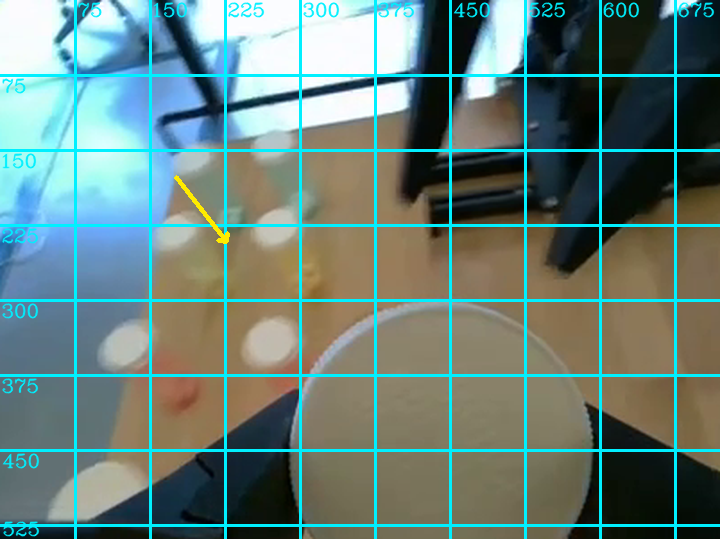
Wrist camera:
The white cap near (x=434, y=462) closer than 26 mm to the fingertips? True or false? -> true
